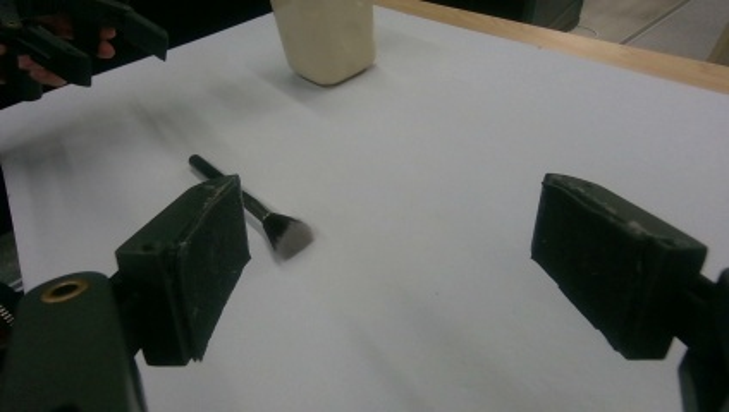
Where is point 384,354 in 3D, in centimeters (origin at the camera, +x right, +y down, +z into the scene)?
(1.0, 7.3, 18.3)

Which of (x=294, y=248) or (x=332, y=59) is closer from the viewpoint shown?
(x=294, y=248)

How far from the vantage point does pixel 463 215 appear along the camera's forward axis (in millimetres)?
243

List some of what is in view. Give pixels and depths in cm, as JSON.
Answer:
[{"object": "cup", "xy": [327, 35], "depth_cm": 35.4}, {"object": "brush", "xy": [258, 212], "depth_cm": 25.4}]

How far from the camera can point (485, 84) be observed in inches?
14.16

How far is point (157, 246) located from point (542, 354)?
17.2cm

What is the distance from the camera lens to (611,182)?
9.68 inches

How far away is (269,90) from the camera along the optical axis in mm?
408

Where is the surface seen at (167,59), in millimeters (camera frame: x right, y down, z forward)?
(-270, -202, 510)

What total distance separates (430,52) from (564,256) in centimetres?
38.8

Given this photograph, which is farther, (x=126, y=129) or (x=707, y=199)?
(x=126, y=129)

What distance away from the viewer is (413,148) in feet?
0.988

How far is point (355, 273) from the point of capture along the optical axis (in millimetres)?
220

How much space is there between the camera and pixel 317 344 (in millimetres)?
192

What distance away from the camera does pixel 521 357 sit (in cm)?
17.3

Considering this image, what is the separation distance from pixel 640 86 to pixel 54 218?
50.2cm

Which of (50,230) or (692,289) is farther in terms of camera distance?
(50,230)

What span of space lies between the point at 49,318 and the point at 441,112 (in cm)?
31.7
